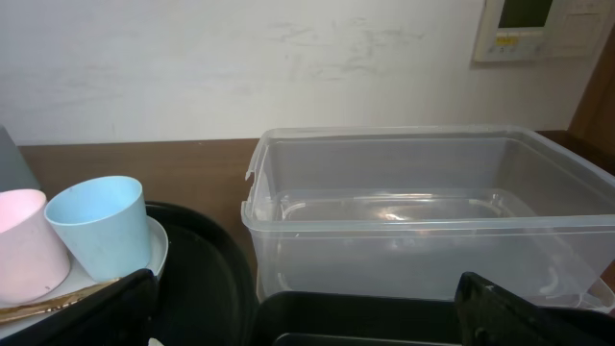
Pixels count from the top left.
- viewer distance to the blue cup at pixel (97, 235): 25 centimeters
- farther of the point at (425, 180) and the point at (539, 289): the point at (425, 180)
- camera range to the point at (96, 164): 55 centimeters
- distance camera to the point at (95, 106): 58 centimeters
- the point at (198, 35) distance from the blue cup at pixel (97, 235): 39 centimeters
- estimated depth of the point at (198, 35): 53 centimeters
- estimated depth of the point at (414, 232): 24 centimeters
